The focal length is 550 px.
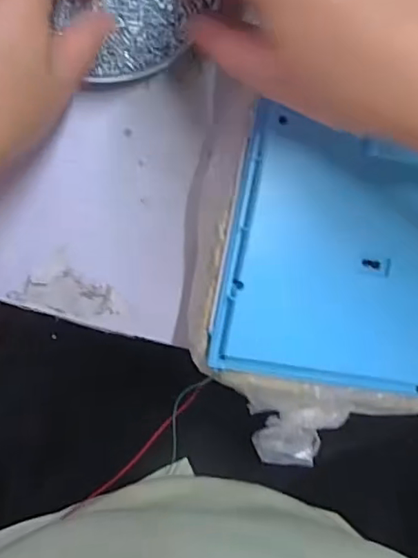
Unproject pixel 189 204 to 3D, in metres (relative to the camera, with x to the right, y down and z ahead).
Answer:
(-0.011, -0.043, 0.314)

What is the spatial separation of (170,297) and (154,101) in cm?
11.2

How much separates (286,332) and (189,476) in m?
0.148

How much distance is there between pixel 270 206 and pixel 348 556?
0.169 metres

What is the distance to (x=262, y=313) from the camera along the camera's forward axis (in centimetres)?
26.6

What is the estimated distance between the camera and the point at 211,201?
317 millimetres

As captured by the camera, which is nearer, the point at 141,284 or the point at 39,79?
the point at 39,79

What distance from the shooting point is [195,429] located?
374mm

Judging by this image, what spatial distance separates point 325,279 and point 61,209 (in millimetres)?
149

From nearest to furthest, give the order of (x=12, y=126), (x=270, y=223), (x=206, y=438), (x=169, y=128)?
(x=12, y=126) < (x=270, y=223) < (x=169, y=128) < (x=206, y=438)

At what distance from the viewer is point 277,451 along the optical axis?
0.962 ft

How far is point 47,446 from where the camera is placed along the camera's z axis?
0.381 metres

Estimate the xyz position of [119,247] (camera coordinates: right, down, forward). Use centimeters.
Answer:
(-5.1, -1.9, 31.3)

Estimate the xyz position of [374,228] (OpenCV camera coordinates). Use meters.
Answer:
(0.081, -0.025, 0.266)

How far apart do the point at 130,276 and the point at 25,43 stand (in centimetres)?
14.2

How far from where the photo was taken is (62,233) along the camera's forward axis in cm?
30.8

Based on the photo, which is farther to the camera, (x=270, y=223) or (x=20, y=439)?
(x=20, y=439)

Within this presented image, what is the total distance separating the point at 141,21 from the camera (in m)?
0.285

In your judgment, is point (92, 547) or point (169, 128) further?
point (169, 128)

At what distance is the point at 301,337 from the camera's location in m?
0.268

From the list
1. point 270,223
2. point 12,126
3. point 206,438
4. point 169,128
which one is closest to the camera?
point 12,126

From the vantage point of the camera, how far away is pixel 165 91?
301 mm

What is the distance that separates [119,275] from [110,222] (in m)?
0.030
